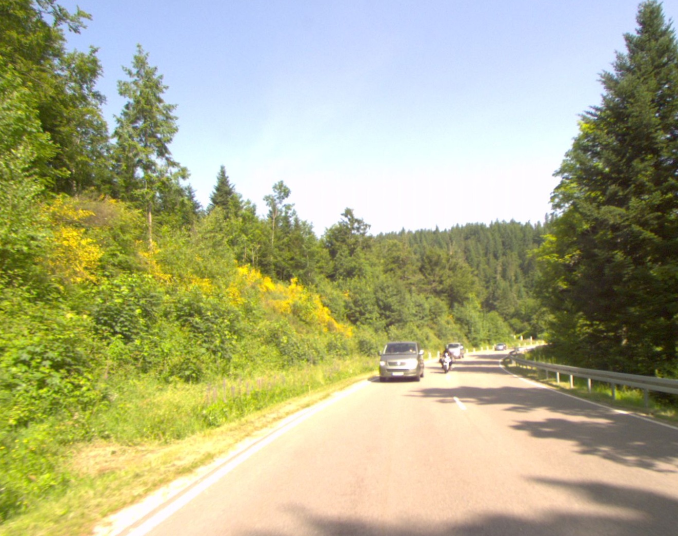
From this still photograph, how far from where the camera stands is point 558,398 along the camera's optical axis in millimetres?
13720

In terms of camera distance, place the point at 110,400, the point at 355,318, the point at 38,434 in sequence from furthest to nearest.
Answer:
the point at 355,318, the point at 110,400, the point at 38,434

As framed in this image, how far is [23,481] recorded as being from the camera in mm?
6673

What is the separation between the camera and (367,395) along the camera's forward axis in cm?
1622

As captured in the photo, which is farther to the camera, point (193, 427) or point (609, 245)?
point (609, 245)

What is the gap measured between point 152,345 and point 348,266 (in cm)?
6251

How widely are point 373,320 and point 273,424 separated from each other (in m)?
49.9

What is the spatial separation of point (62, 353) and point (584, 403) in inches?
506

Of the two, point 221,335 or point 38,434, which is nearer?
point 38,434

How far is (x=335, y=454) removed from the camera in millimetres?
7221

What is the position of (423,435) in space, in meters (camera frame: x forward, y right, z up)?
(8.41, 1.62, -3.18)

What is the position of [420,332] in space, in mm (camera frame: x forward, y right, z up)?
(70029, 12591, -9927)

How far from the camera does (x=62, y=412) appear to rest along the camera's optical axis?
896 cm

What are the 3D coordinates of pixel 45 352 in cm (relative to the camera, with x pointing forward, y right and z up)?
(964, -568, -171)

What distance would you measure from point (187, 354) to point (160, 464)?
705 centimetres

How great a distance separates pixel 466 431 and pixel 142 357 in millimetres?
9436

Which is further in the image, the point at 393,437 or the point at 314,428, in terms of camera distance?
the point at 314,428

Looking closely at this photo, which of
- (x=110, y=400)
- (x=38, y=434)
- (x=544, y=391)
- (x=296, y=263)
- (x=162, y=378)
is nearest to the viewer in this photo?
(x=38, y=434)

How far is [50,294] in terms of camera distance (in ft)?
46.6

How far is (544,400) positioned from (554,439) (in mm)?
6113

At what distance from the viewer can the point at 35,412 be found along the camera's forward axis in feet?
28.7

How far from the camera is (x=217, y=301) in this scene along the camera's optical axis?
2200 cm

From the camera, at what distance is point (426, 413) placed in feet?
37.0
